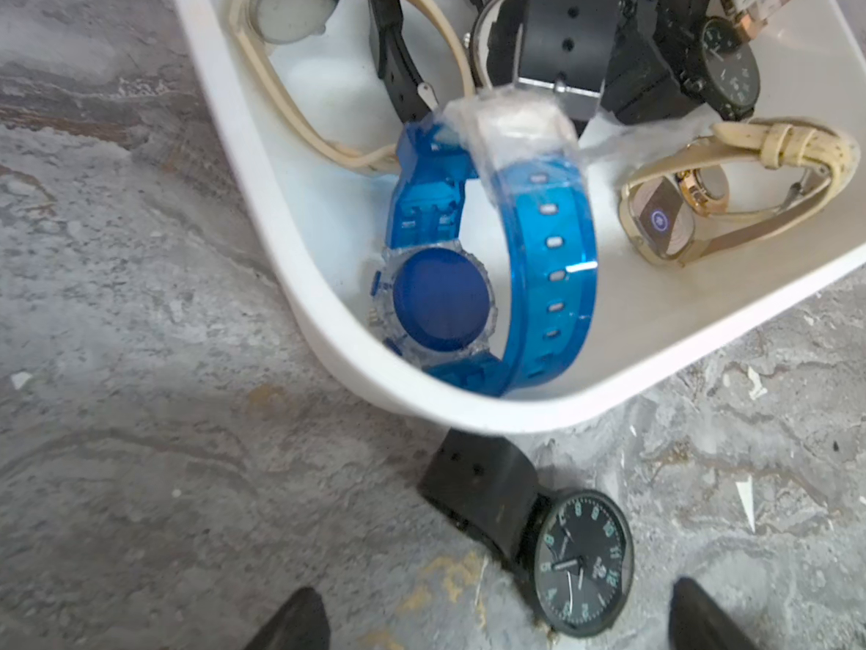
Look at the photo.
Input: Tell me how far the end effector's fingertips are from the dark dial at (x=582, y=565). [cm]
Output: Something like 6.5 centimeters.
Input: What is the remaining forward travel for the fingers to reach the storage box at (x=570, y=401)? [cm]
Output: Around 1.8 centimeters forward.
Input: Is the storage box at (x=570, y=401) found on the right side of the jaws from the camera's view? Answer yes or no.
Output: yes
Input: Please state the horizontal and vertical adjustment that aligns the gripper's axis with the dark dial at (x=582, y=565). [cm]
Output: The gripper should go 2.6 centimeters right and 4.2 centimeters down.
